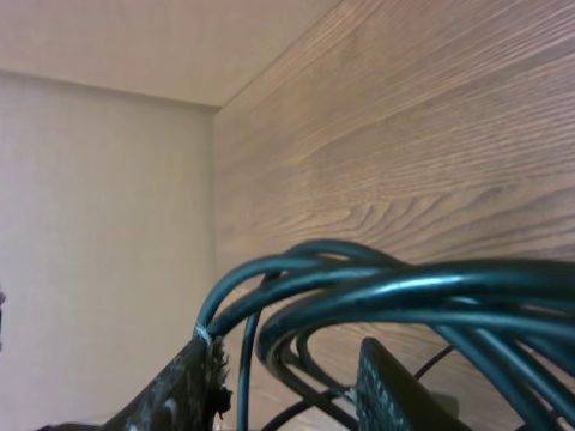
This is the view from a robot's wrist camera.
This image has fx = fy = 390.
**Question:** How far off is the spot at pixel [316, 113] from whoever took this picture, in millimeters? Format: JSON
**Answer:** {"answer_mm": 521}

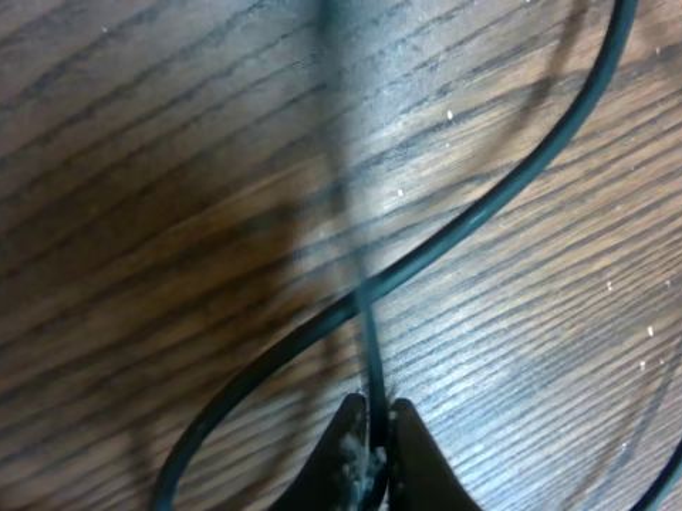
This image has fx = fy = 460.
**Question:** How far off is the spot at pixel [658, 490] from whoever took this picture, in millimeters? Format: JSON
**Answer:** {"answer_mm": 140}

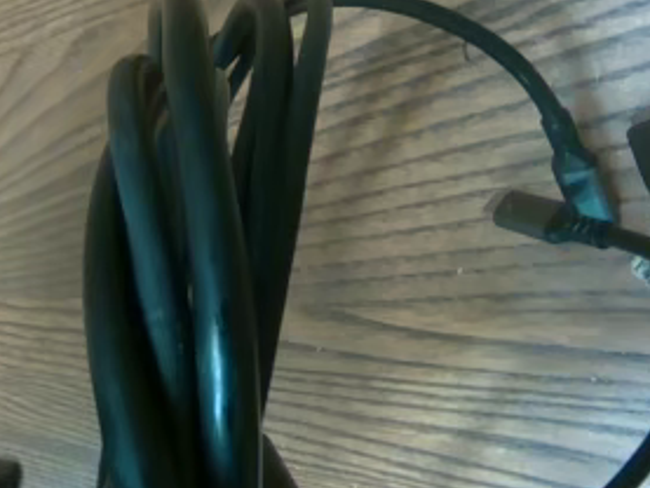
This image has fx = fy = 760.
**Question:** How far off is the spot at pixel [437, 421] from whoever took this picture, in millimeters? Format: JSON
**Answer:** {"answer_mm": 256}

